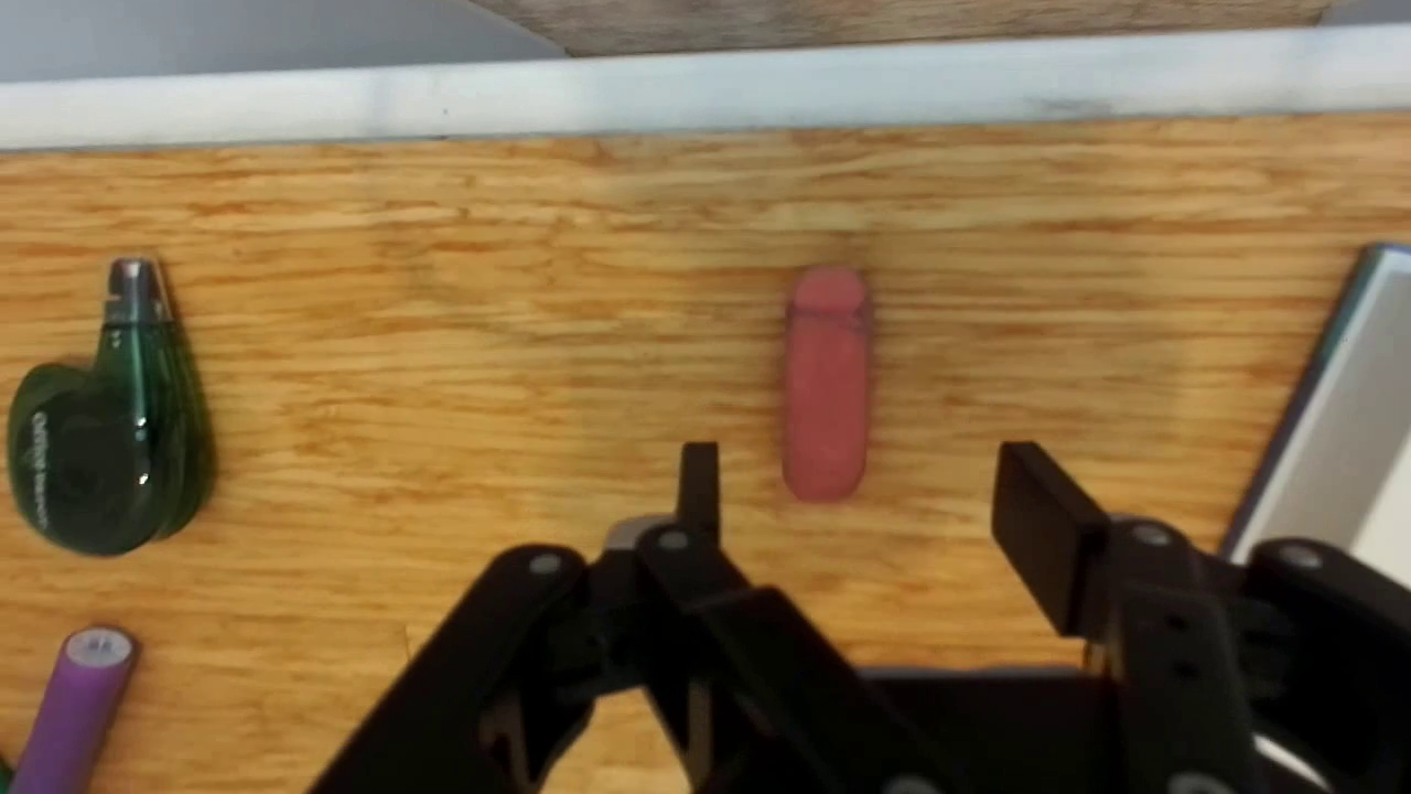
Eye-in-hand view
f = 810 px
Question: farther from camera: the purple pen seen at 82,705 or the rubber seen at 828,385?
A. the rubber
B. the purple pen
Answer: B. the purple pen

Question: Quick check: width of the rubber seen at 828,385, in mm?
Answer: 20 millimetres

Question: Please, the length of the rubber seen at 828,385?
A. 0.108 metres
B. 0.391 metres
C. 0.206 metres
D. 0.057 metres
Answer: D. 0.057 metres

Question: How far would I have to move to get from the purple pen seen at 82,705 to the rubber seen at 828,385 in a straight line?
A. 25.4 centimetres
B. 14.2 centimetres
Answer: A. 25.4 centimetres

